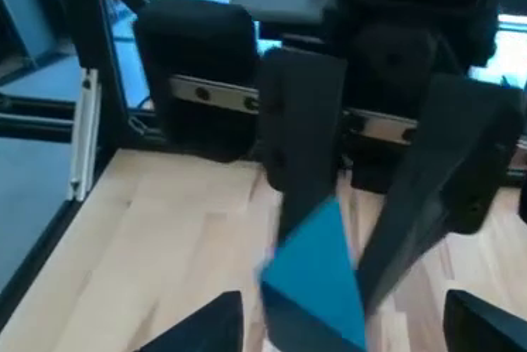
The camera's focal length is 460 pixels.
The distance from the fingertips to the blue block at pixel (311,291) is 0.020 m.
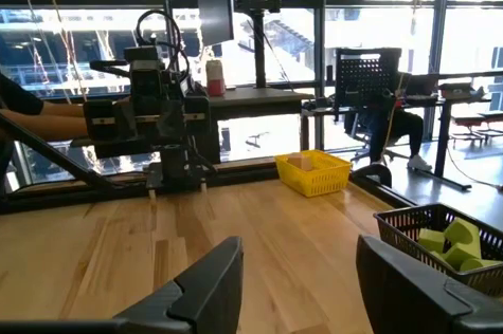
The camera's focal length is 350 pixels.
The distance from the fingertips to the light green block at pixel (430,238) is 0.366 m.
